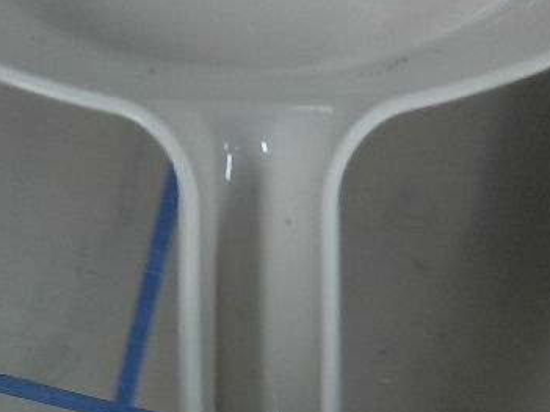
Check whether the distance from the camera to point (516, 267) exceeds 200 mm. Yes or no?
yes
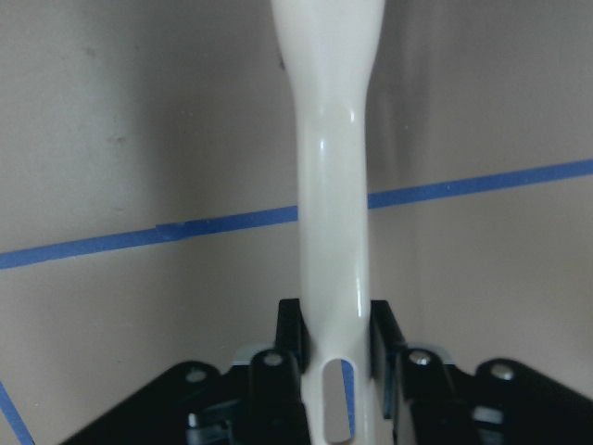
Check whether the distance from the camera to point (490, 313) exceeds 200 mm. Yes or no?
yes
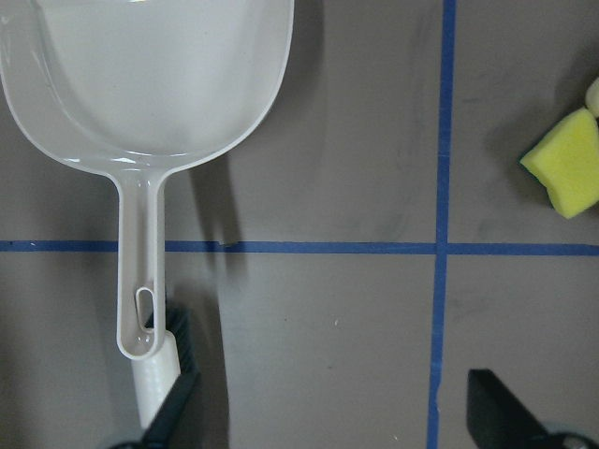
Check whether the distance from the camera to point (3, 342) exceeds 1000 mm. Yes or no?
no
